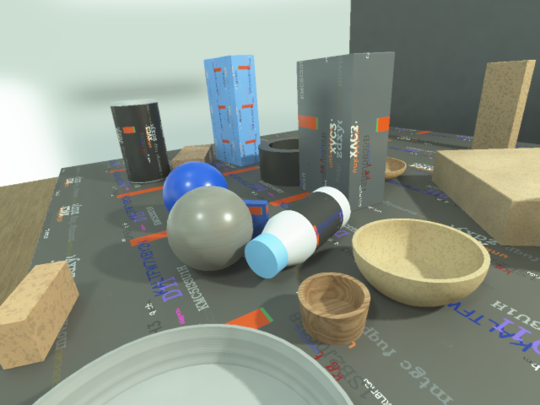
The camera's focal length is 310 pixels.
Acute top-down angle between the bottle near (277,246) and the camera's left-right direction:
53 degrees
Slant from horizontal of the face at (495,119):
90 degrees
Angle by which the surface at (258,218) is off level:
90 degrees
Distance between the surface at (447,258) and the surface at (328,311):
10 cm
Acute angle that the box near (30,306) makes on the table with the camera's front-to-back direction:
12 degrees
